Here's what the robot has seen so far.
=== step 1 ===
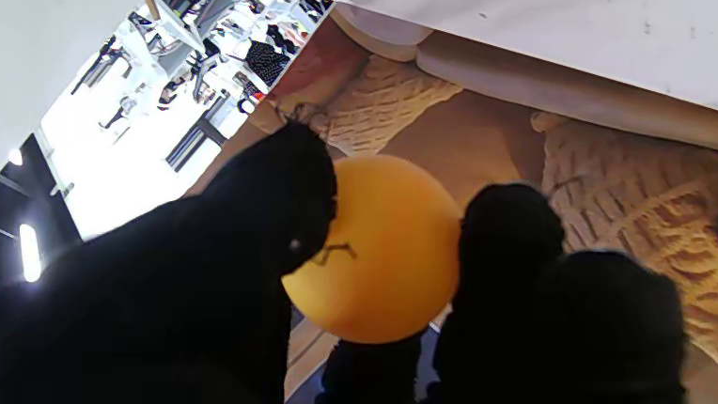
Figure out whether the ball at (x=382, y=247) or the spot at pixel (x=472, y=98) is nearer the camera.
the ball at (x=382, y=247)
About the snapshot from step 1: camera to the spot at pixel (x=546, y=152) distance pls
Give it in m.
about 0.585 metres
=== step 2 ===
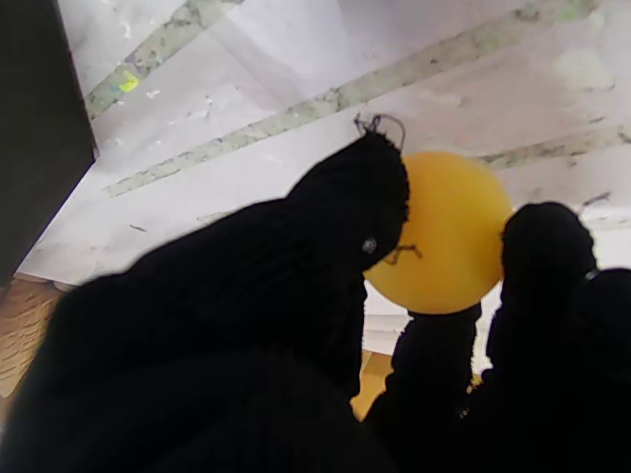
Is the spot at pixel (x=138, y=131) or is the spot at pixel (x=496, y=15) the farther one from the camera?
the spot at pixel (x=138, y=131)
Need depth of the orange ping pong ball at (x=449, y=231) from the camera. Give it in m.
about 0.110 metres
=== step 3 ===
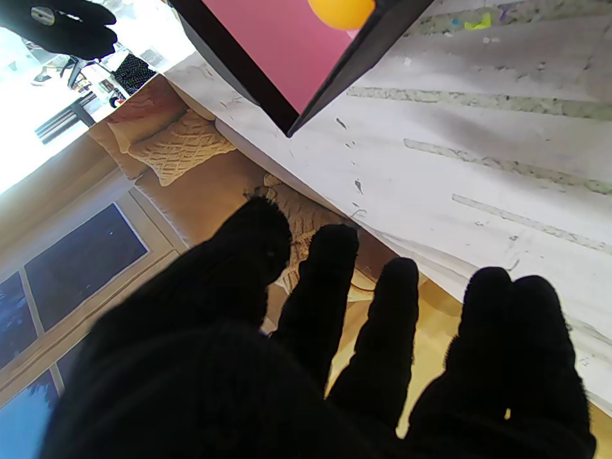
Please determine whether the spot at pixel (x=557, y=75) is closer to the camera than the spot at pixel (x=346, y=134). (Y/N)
Y
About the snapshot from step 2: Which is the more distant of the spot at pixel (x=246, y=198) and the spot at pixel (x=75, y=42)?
the spot at pixel (x=246, y=198)
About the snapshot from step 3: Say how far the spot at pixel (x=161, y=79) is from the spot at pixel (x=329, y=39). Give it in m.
about 0.899 metres
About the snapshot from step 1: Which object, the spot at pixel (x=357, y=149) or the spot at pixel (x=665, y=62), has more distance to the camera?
the spot at pixel (x=357, y=149)
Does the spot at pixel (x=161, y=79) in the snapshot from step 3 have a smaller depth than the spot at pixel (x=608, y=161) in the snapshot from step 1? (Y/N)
N
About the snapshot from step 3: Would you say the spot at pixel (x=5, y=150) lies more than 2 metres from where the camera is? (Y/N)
Y
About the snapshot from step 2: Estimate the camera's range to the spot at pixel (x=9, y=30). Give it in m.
about 0.139 metres
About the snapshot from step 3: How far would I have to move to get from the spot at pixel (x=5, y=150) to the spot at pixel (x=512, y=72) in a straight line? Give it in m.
about 4.270 metres
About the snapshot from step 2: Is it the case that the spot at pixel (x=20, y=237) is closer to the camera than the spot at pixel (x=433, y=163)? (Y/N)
N
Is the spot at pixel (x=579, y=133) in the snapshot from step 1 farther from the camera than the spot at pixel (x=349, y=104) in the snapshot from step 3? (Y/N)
Y
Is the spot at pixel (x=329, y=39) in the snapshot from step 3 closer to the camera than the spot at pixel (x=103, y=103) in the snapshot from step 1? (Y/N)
Y
